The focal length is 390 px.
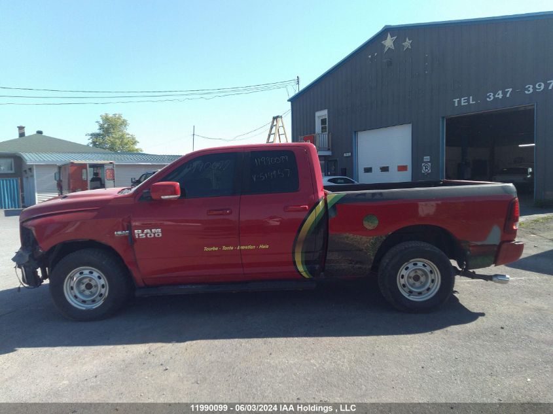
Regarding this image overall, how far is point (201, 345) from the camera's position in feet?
12.9

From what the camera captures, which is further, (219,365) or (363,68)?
(363,68)

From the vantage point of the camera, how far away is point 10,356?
3830 millimetres

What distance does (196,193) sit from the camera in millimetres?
4582

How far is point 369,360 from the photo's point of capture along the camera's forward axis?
3553 mm

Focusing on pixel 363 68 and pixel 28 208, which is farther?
pixel 363 68

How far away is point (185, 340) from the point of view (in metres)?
4.06

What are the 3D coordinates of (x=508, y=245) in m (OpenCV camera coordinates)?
(2.75, 0.46, 4.59)

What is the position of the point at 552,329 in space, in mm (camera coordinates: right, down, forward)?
(2931, 1299, 4105)

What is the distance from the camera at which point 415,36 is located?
17703 mm

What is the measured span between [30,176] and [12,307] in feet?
80.8

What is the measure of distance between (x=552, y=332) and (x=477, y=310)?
0.79m

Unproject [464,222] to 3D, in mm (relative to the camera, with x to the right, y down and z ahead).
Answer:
(2197, 184, 4523)

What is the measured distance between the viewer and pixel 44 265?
471 cm

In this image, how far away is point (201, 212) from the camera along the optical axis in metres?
4.47

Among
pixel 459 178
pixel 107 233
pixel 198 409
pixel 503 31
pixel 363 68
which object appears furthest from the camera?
pixel 459 178

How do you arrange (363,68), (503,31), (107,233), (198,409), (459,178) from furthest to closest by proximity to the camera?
(459,178) > (363,68) > (503,31) > (107,233) > (198,409)

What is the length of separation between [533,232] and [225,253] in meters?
9.06

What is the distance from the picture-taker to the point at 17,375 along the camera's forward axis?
11.4 feet

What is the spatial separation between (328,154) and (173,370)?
20.5 meters

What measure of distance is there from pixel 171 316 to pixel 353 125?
18.3 metres

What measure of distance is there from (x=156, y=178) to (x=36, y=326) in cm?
224

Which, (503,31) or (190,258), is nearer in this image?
(190,258)
